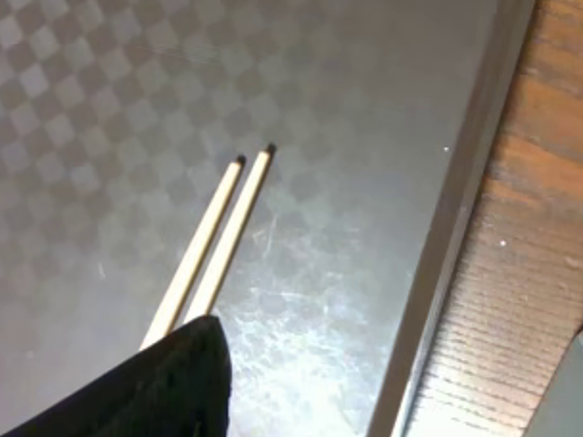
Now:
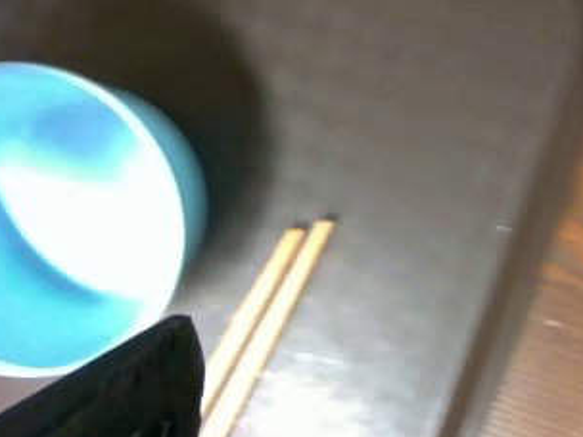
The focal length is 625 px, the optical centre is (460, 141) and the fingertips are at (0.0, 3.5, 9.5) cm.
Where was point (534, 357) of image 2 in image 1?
[485, 278]
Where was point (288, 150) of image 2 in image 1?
[223, 82]
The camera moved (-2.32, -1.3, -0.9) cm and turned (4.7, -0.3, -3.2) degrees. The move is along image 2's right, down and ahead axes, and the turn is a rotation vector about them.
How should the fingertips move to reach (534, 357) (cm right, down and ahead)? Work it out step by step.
Same point in image 1: (485, 278)
Lens distortion: small
With the camera's turn undone = (485, 278) rotated by (-4.7, 0.3, 3.2) degrees = (480, 334)
Shift in x = 480 - 534 = -54 px
Pixels from centre = 480 - 460 = 20 px
Depth = (focal length · move right - pixels from centre · move ahead) / shift = (625 · (-2.32) - 20 · (-0.9)) / (-54) = (-1450 - (-18)) / (-54) = -1432 / (-54) = 26.5 cm
Right of the camera = (x - centre x) · depth / focal length = (534 - 460) · 26.5 / 625 = 3.1 cm
Down from the camera = (y - centre y) · depth / focal length = (357 - 141) · 26.5 / 625 = 9.2 cm
Offset = (right, down, depth) - fingertips = (3.1, 9.2, 26.5) - (0.0, 3.5, 9.5) = (3.1, 5.7, 17.0) cm
If I closed now, would that point be between the fingertips? no
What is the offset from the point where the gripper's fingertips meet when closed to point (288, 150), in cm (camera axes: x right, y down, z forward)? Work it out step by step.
Same point in image 1: (223, 82)
Lens distortion: small
With the camera's turn undone = (223, 82) rotated by (-4.7, 0.3, 3.2) degrees = (230, 121)
Shift in x = 230 - 288 = -58 px
Pixels from centre = 230 - 460 = -230 px
Depth = (focal length · move right - pixels from centre · move ahead) / shift = (625 · (-2.32) - (-230) · (-0.9)) / (-58) = (-1450 - 207) / (-58) = -1657 / (-58) = 28.6 cm
Right of the camera = (x - centre x) · depth / focal length = (288 - 460) · 28.6 / 625 = -7.9 cm
Down from the camera = (y - centre y) · depth / focal length = (150 - 141) · 28.6 / 625 = 0.4 cm
Offset = (right, down, depth) - fingertips = (-7.9, 0.4, 28.6) - (0.0, 3.5, 9.5) = (-7.9, -3.1, 19.1) cm
If I closed now, would that point be between the fingertips? no
